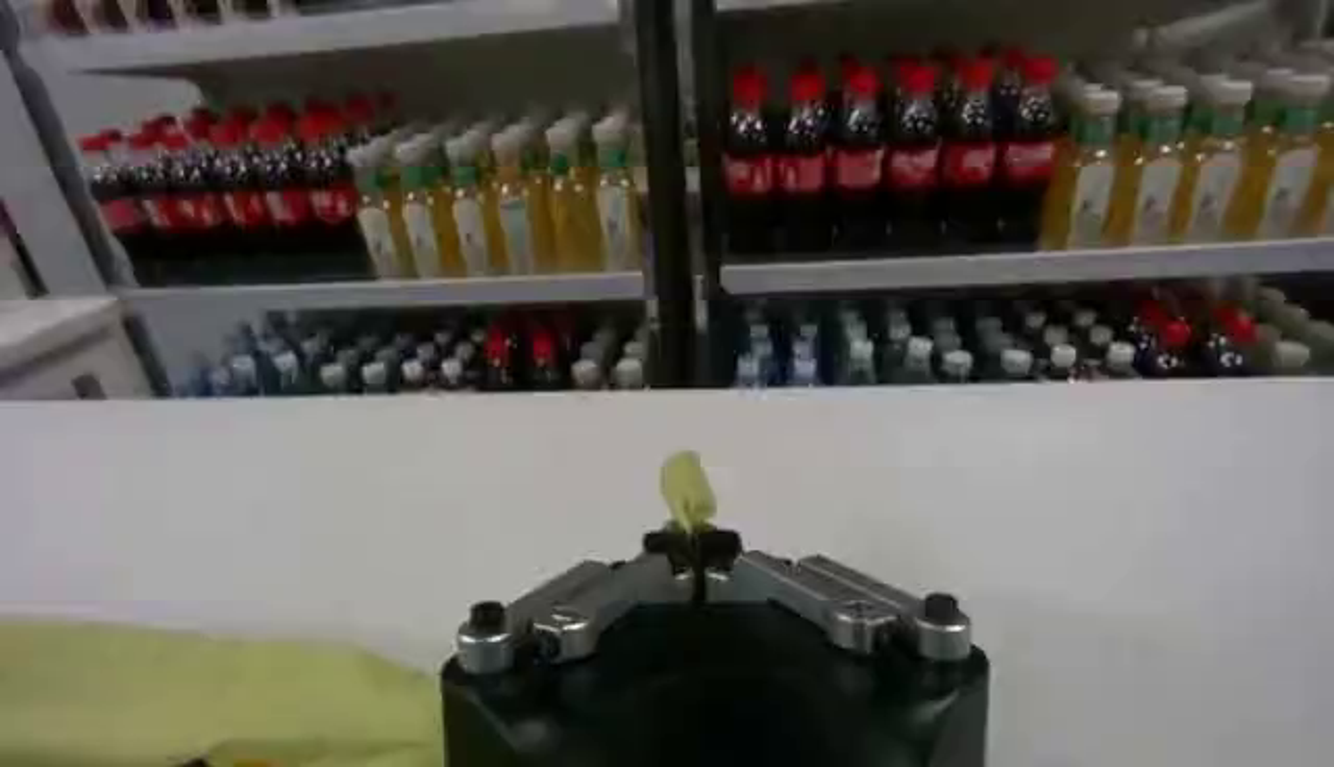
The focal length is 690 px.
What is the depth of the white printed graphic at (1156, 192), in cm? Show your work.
Actual span: about 10.3 cm
Edges: (1146, 243), (1163, 159)
Apparent span = sqrt((1163 - 1146)^2 + (243 - 159)^2) = 86 px
Depth = focal length * actual span / apparent span = 690 * 10.3 / 86 = 82.6 cm
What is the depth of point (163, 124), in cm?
113.0
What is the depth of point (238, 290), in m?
1.037
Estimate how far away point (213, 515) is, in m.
0.399
